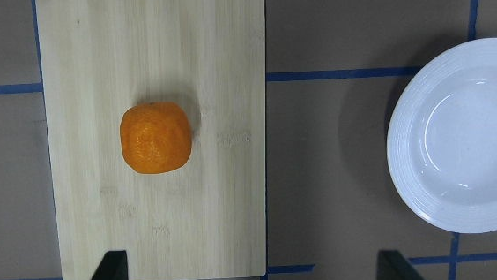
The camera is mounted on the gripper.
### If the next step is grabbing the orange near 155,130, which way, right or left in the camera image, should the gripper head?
left

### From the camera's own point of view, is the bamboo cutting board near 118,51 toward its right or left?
left

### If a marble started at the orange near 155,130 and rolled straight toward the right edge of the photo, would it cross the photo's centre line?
yes

